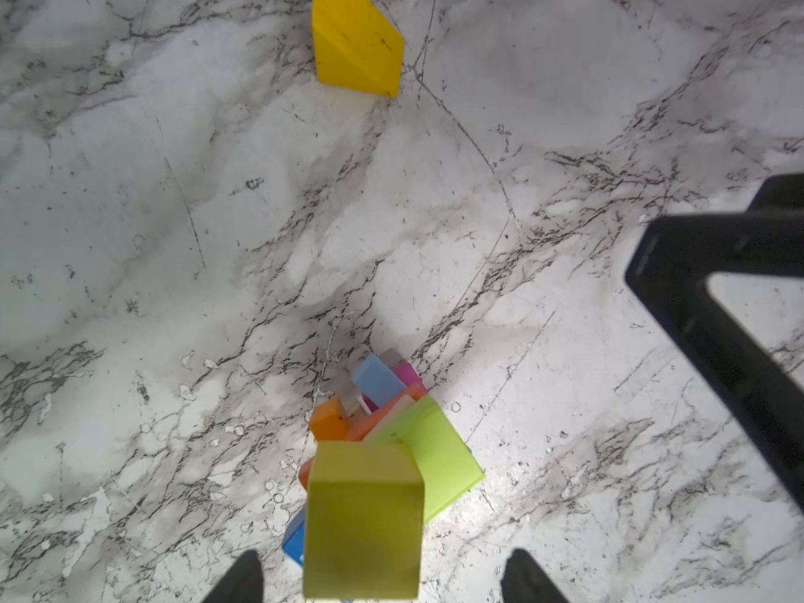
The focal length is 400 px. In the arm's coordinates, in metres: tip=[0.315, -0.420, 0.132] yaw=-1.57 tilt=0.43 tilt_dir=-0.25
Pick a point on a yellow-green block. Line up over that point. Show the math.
Yellow-green block: at (365, 517)
Spot straight below the gripper: (376, 573)
Error right in the image ≈ -0.003 m
Error up in the image ≈ 0.013 m
Image right, in the arm's axes = (cos(yaw), sin(yaw)) = (cos(-1.57), sin(-1.57)) = (0.001, -1.000)
Image up, in the arm's axes = (-sin(yaw), cos(yaw)) = (1.000, 0.001)
Move = error right * image right + error up * image up = -0.003 * (0.001, -1.000) + 0.013 * (1.000, 0.001) = (0.013, 0.003) m
Target = tip + move = (0.315, -0.420) + (0.013, 0.003) = (0.328, -0.417) m
Length of the move = sqrt(0.013^2 + 0.003^2) = 0.013 m
Lined up already (within 0.02 m)? 0.013 < 0.02, so yes
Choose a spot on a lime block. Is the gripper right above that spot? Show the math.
Lime block: at (442, 458)
Spot straight below the gripper: (376, 573)
Error right in the image ≈ 0.025 m
Error up in the image ≈ 0.015 m
Image right, in the arm's axes = (cos(yaw), sin(yaw)) = (cos(-1.57), sin(-1.57)) = (0.001, -1.000)
Image up, in the arm's axes = (-sin(yaw), cos(yaw)) = (1.000, 0.001)
Move = error right * image right + error up * image up = 0.025 * (0.001, -1.000) + 0.015 * (1.000, 0.001) = (0.015, -0.025) m
Target = tip + move = (0.315, -0.420) + (0.015, -0.025) = (0.330, -0.445) m
Length of the move = sqrt(0.015^2 + (-0.025)^2) = 0.029 m
Lined up (within 0.02 m)? 0.029 >= 0.02, so no
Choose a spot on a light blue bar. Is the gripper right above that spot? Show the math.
Light blue bar: at (377, 381)
Spot straight below the gripper: (376, 573)
Error right in the image ≈ 0.009 m
Error up in the image ≈ 0.033 m
Image right, in the arm's axes = (cos(yaw), sin(yaw)) = (cos(-1.57), sin(-1.57)) = (0.001, -1.000)
Image up, in the arm's axes = (-sin(yaw), cos(yaw)) = (1.000, 0.001)
Move = error right * image right + error up * image up = 0.009 * (0.001, -1.000) + 0.033 * (1.000, 0.001) = (0.033, -0.009) m
Target = tip + move = (0.315, -0.420) + (0.033, -0.009) = (0.348, -0.429) m
Length of the move = sqrt(0.033^2 + (-0.009)^2) = 0.034 m
Lined up (within 0.02 m)? 0.034 >= 0.02, so no
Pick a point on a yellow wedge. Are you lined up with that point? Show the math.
Yellow wedge: at (356, 41)
Spot straight below the gripper: (376, 573)
Error right in the image ≈ 0.002 m
Error up in the image ≈ 0.177 m
Image right, in the arm's axes = (cos(yaw), sin(yaw)) = (cos(-1.57), sin(-1.57)) = (0.001, -1.000)
Image up, in the arm's axes = (-sin(yaw), cos(yaw)) = (1.000, 0.001)
Move = error right * image right + error up * image up = 0.002 * (0.001, -1.000) + 0.177 * (1.000, 0.001) = (0.177, -0.002) m
Target = tip + move = (0.315, -0.420) + (0.177, -0.002) = (0.492, -0.422) m
Length of the move = sqrt(0.177^2 + (-0.002)^2) = 0.177 m
Lined up (within 0.02 m)? 0.177 >= 0.02, so no
